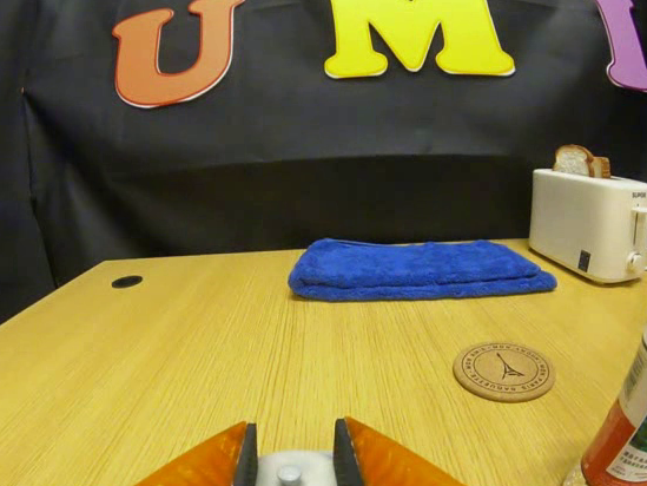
**Question:** Point to a white toaster, then give the depth in centimeters.
**Answer:** (592, 222), 40.9 centimetres

**Question:** Point to a folded blue towel.
**Answer:** (418, 269)

**Question:** Check which of the spot at (270, 11) and the spot at (149, 335) is farther from the camera.
**Answer:** the spot at (270, 11)

**Question:** Is there a round coaster in view? Reply YES or NO.
**Answer:** YES

**Question:** Between the wooden table seen at (112, 373) and the spot at (236, 444), which is further from where the shot was taken?
**Answer:** the wooden table seen at (112, 373)

